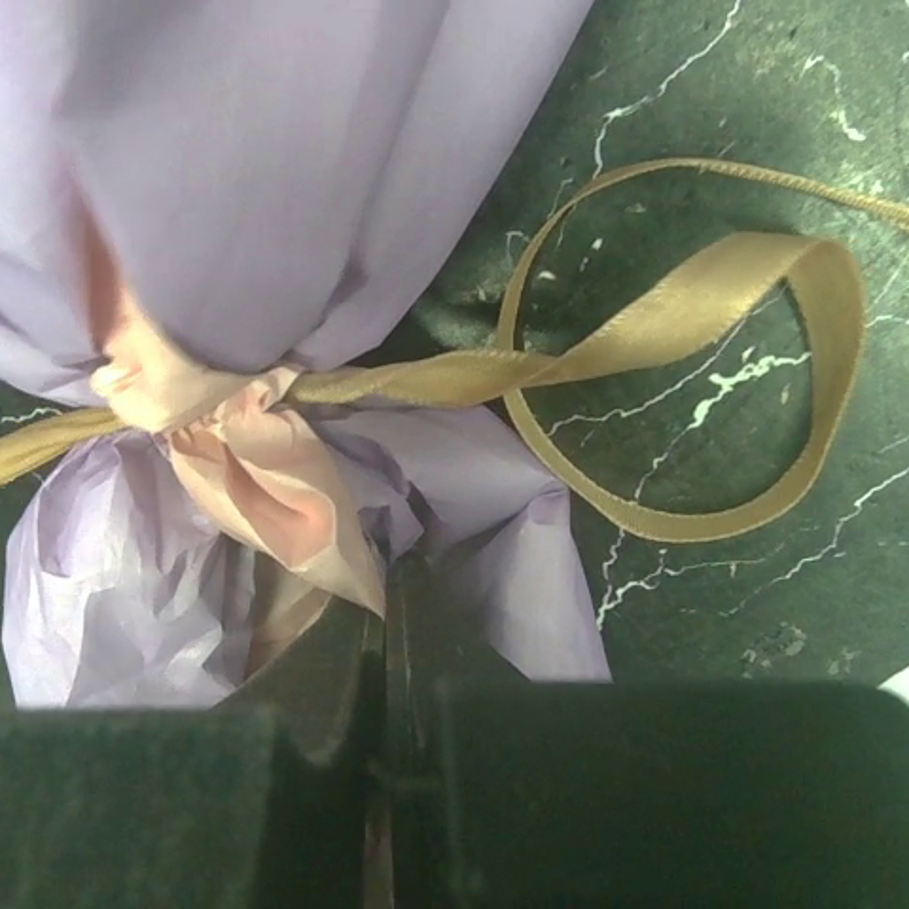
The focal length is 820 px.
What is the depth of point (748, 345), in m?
0.126
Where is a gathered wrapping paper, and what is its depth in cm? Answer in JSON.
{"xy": [262, 142], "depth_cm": 8.0}
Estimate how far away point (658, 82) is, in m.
0.119
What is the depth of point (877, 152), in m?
0.113
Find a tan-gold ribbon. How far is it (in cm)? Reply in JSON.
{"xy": [714, 288], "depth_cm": 11.8}
